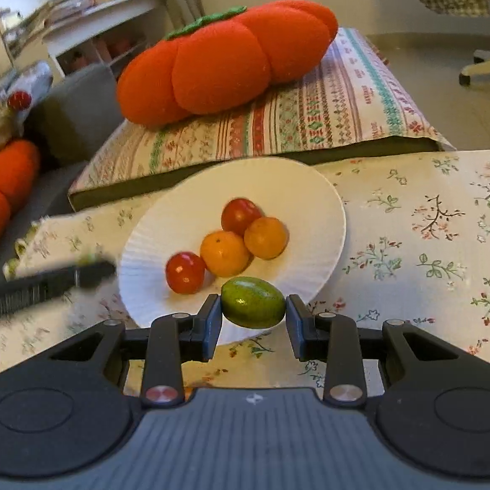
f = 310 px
**how wide is the red tomato, more than 8cm?
[a] No [b] Yes**
a

**Can you tell me which is farther away, the green fruit or the white plate?
[a] the white plate [b] the green fruit**
a

**how far away is the red tomato from the camera in this shot
[a] 35.5cm [b] 25.0cm**
b

